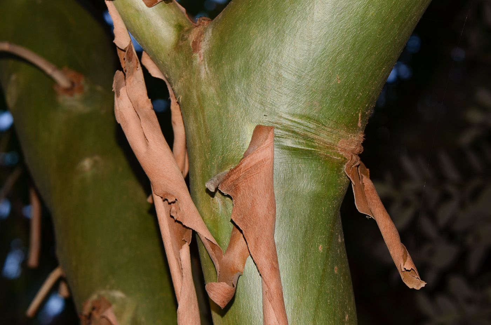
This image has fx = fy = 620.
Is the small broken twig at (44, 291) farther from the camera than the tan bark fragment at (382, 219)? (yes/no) Yes.
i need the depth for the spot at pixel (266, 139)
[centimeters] Approx. 37.1 centimeters.
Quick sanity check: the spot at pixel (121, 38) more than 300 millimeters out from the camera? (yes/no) Yes.
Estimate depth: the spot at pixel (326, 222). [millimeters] Approx. 384 millimeters.
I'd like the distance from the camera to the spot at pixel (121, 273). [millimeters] Approx. 501 millimeters.
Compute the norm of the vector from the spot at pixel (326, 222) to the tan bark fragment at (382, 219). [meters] Approx. 0.041 meters.
